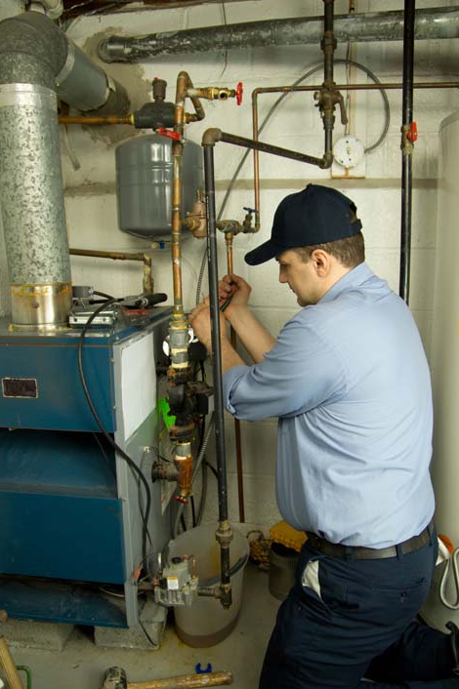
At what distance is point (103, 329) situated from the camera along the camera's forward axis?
1.21 meters

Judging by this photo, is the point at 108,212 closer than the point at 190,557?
No

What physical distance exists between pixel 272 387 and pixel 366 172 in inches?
41.4

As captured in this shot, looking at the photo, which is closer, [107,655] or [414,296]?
[107,655]

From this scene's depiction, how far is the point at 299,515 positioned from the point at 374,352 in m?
0.44

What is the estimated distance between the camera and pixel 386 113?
1700 mm

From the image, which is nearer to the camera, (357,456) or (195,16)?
(357,456)

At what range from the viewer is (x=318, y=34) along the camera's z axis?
5.12 ft

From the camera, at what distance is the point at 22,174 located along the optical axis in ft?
3.99

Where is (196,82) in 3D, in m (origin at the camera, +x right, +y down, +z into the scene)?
(-0.12, -0.98, 1.79)

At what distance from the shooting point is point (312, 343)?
40.9 inches

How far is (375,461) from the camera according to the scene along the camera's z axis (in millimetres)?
1090

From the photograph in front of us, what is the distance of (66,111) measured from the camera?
1842mm

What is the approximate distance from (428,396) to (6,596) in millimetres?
1302

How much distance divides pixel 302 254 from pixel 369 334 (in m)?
0.26

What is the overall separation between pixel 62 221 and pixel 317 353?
779mm

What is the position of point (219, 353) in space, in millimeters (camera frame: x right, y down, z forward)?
(-26, 23, 1205)

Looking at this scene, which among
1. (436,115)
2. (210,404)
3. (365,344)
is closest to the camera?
(365,344)

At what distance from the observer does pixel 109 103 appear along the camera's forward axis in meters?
1.69

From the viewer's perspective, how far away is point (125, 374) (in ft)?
3.97

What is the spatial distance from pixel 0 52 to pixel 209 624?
1721 mm

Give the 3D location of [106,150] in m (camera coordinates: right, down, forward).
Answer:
(-0.48, -0.76, 1.88)

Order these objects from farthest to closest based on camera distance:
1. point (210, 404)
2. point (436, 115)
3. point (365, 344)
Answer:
point (436, 115), point (210, 404), point (365, 344)
